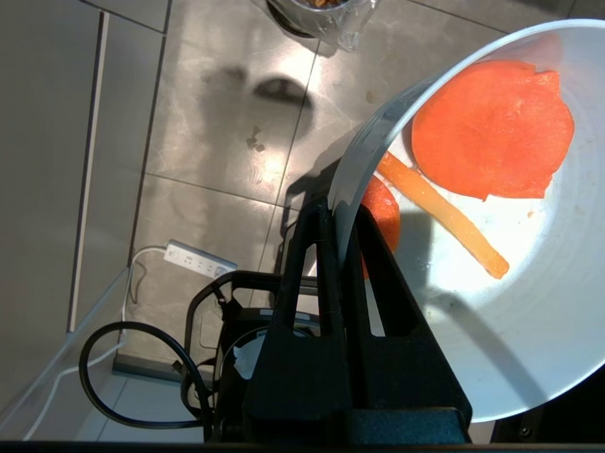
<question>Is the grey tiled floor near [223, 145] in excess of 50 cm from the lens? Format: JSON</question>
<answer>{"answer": true}</answer>
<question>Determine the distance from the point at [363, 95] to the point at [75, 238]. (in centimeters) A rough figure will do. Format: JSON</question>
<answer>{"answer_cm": 77}</answer>
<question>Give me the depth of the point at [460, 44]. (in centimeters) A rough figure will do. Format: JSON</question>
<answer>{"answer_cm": 106}</answer>
